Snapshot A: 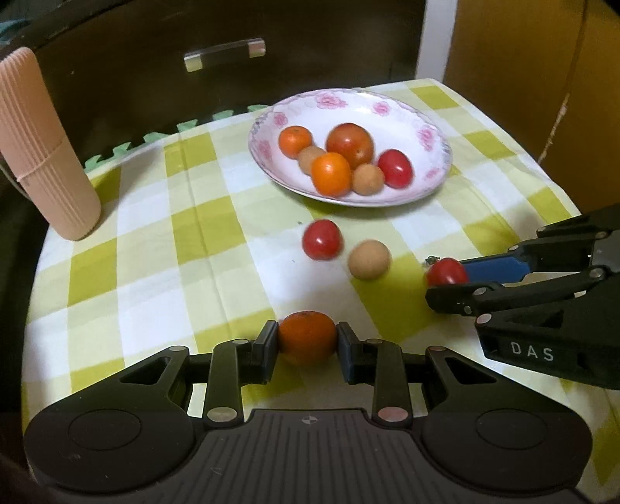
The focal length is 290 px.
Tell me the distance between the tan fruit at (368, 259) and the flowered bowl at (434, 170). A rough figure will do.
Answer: 11 cm.
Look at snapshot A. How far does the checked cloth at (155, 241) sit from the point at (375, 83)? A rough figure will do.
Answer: 36 cm.
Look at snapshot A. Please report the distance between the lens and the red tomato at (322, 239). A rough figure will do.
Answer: 20 cm.
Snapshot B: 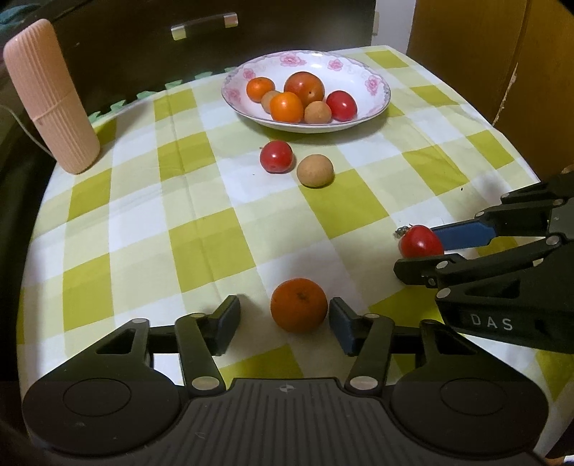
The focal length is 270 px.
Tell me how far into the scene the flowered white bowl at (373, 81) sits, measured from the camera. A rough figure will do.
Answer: 27 cm.
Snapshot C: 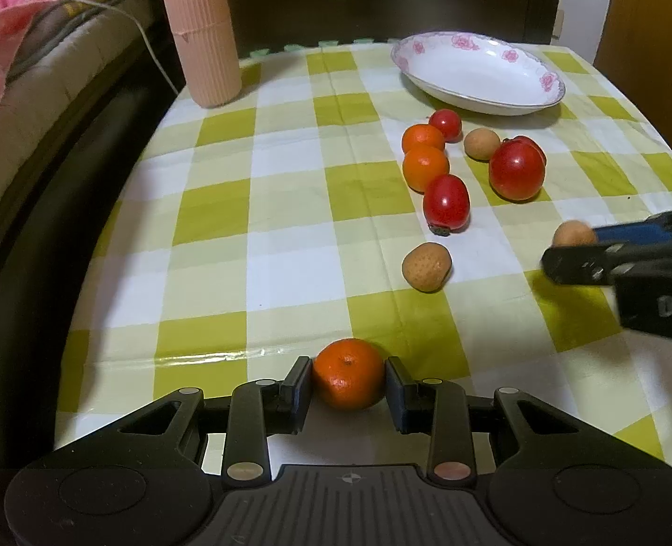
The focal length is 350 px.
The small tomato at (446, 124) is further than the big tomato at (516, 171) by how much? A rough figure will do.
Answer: 5 cm.
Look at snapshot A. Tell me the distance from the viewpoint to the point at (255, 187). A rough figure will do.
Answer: 25 cm.
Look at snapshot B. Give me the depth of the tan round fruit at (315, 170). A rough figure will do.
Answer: 21 cm.
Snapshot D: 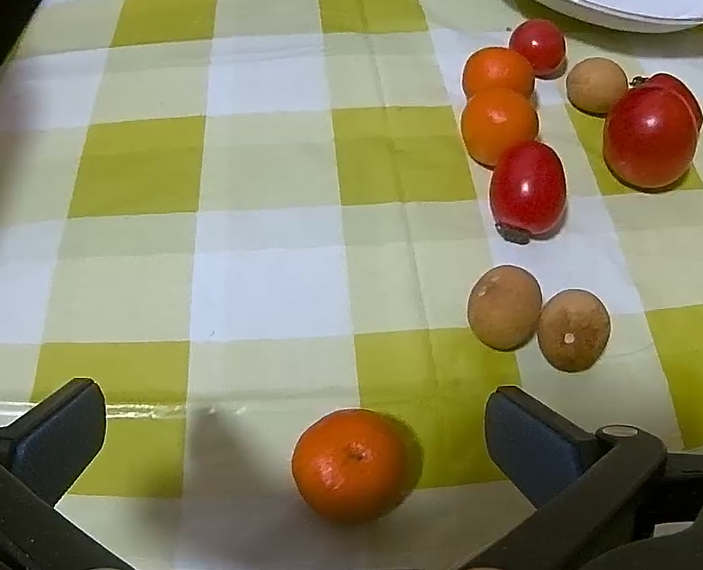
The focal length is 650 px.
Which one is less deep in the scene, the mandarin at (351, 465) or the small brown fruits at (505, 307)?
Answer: The mandarin.
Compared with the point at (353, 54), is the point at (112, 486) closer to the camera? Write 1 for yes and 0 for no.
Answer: 1
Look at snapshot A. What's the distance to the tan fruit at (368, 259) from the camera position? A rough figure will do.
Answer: 19 cm.
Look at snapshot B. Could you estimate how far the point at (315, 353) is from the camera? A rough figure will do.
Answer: 15 cm.
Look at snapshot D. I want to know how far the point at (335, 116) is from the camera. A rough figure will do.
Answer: 28 cm.
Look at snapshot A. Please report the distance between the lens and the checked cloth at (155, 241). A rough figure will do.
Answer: 22 cm.
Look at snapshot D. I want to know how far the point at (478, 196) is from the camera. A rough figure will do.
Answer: 26 cm.
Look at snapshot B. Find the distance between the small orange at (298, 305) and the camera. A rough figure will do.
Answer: 14 cm.
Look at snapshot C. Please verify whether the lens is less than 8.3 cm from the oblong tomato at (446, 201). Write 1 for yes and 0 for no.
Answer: 0
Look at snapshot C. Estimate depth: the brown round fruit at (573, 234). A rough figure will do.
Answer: 14 cm.
